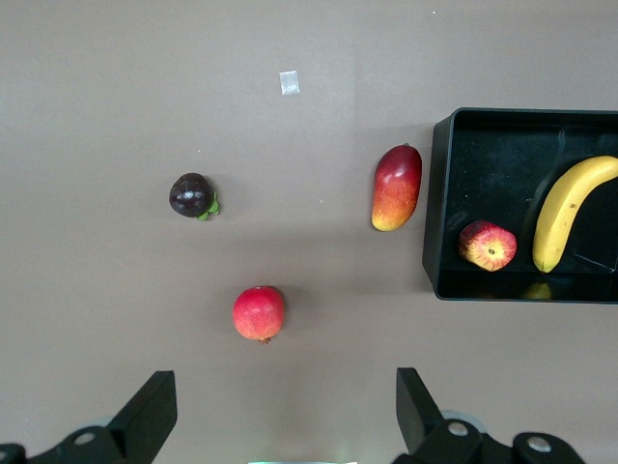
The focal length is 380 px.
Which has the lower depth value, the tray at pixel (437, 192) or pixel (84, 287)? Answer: The tray at pixel (437, 192) is closer.
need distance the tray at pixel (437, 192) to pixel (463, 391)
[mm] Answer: I'd say 361 mm.
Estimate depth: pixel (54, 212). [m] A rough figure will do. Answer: 0.57 m from the camera.
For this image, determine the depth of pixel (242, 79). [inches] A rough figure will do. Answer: I'd say 21 in.
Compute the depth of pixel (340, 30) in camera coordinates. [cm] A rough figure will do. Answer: Pixel (340, 30) sits about 51 cm away.
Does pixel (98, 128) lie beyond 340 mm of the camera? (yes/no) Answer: Yes
